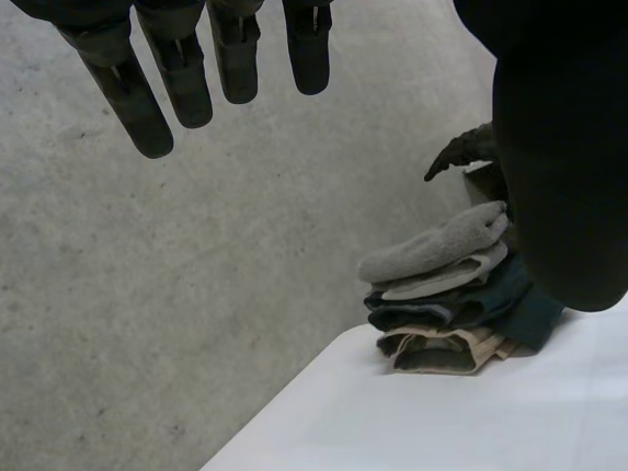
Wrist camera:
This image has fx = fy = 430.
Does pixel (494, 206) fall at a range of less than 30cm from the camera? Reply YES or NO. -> NO
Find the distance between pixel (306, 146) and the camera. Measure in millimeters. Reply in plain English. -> From the lens, pixel (306, 146) is about 1091mm away.
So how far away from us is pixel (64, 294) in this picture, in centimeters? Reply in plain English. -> The camera sees pixel (64, 294) at a depth of 62.1cm.
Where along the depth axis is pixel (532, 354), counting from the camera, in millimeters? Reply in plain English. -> Along the camera's viewing axis, pixel (532, 354) is 523mm out.
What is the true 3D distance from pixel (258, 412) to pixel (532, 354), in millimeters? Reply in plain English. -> distance from pixel (258, 412) to pixel (532, 354) is roughly 484mm
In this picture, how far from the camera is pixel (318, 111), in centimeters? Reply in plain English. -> In camera coordinates, pixel (318, 111) has a depth of 116.6cm.
